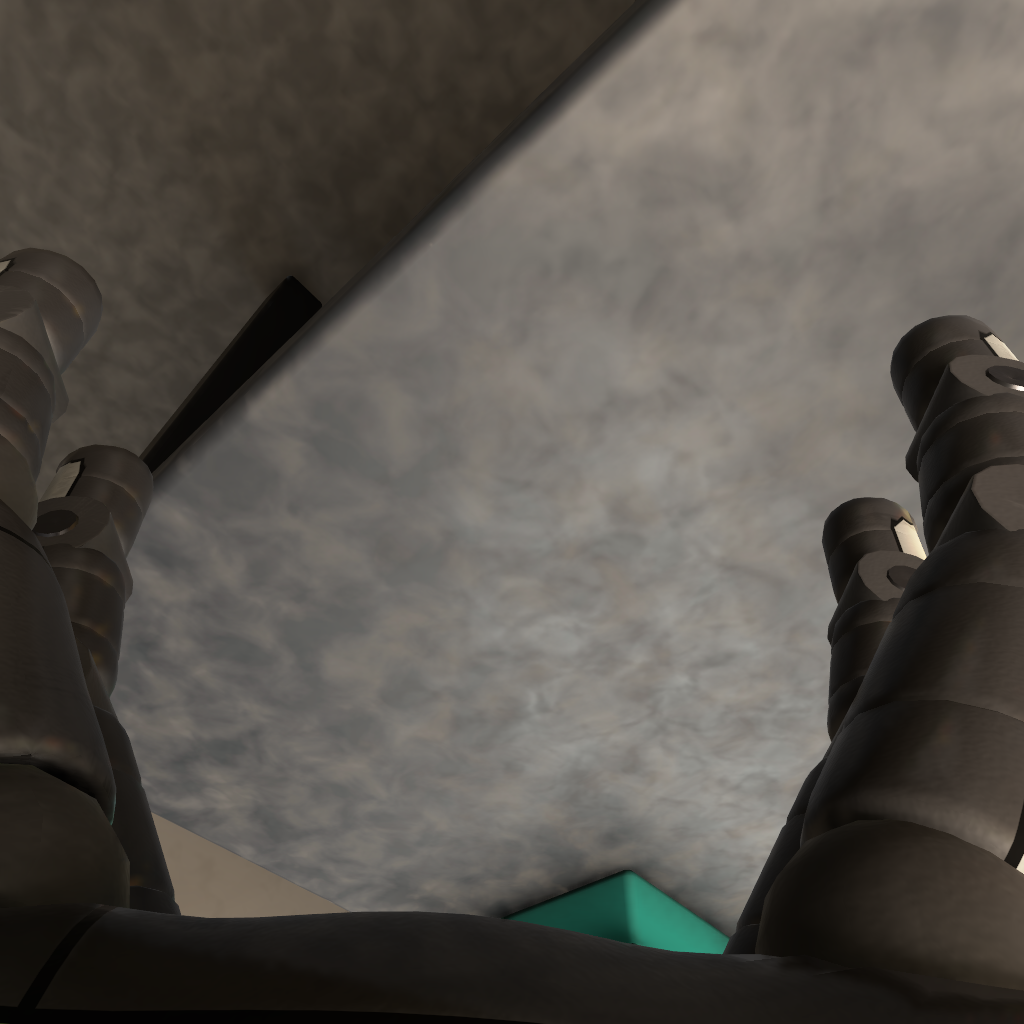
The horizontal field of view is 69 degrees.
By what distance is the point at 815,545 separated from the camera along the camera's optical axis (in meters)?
0.474

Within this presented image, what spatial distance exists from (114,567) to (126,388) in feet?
4.429

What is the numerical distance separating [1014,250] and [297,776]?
0.626m

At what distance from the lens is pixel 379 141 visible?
1053 mm

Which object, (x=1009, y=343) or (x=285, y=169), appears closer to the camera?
(x=1009, y=343)

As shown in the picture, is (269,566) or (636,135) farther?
(269,566)

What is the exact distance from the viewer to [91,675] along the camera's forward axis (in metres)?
0.097

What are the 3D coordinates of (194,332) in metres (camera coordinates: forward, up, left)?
(1.235, 0.299, 0.529)

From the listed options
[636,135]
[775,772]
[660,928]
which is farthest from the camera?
[660,928]

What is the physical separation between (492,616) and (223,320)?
925 mm

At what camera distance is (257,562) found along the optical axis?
1.628 ft

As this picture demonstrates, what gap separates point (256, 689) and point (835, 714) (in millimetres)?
538

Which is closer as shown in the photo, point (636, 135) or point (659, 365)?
point (636, 135)

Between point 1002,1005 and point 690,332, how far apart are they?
0.381 metres

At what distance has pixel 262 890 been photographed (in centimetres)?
164.1

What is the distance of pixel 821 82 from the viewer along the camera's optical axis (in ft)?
1.052

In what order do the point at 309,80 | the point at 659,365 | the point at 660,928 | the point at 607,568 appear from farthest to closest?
the point at 309,80 → the point at 660,928 → the point at 607,568 → the point at 659,365

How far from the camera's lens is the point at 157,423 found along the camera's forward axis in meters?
1.343

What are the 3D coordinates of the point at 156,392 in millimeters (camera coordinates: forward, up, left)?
(1305, 210, 625)

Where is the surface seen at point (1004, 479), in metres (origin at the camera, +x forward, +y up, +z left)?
(0.079, 0.003, -0.052)

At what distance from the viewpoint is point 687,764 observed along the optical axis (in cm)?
61.6

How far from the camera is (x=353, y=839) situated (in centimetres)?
70.2

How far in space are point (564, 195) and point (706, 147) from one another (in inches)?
2.64
